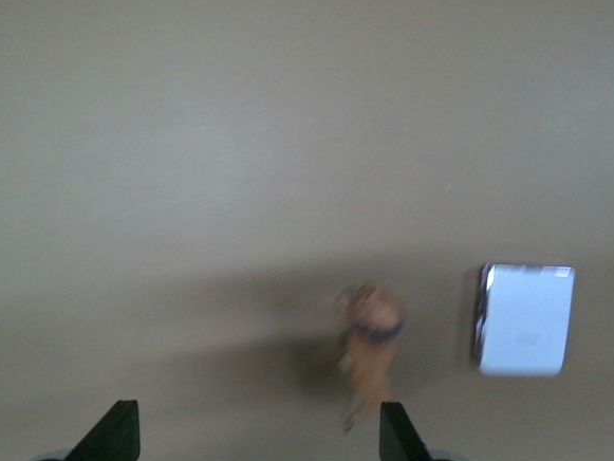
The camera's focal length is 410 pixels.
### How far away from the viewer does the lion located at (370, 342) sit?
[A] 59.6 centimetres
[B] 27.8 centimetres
[B] 27.8 centimetres

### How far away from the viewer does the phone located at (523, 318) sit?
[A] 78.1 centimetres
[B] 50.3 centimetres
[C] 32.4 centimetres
[C] 32.4 centimetres

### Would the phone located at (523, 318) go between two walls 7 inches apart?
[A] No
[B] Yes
[B] Yes

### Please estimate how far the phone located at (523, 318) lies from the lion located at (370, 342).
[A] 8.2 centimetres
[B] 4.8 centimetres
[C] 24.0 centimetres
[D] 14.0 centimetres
[D] 14.0 centimetres

